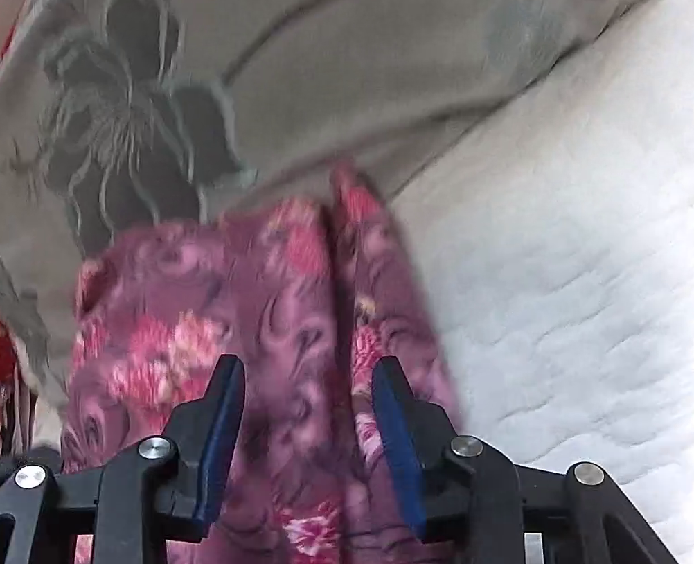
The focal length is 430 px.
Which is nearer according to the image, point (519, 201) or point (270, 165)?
point (519, 201)

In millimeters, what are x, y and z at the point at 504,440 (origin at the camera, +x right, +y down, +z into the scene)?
(49, 48, 118)

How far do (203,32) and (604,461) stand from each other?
0.750 feet

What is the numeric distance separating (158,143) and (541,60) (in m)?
0.199

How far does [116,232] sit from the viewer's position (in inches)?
9.48

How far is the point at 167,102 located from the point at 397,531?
21.1cm

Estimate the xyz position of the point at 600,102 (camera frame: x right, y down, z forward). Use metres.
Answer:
(0.107, -0.071, 0.142)

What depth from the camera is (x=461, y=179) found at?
0.180 meters

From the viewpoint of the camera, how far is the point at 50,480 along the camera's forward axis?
6.1 cm

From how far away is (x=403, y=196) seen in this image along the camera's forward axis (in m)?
0.202

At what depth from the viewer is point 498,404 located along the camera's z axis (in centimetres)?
12.5

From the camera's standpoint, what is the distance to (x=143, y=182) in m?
0.218

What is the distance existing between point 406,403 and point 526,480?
0.109 feet

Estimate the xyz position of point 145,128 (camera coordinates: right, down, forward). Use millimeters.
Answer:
(-108, -83, 201)

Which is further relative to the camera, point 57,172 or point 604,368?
point 57,172

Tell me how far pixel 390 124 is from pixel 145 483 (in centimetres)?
17.1

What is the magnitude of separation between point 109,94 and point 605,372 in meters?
0.262

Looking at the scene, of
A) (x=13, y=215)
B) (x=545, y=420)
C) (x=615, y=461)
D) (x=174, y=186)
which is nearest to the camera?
(x=615, y=461)

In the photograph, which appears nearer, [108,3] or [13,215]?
[108,3]

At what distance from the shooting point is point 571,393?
11.0cm

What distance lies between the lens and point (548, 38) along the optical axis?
0.156 meters

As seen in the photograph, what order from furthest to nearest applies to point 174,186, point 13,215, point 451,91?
point 13,215 > point 174,186 > point 451,91

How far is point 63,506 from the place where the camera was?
5.9 centimetres
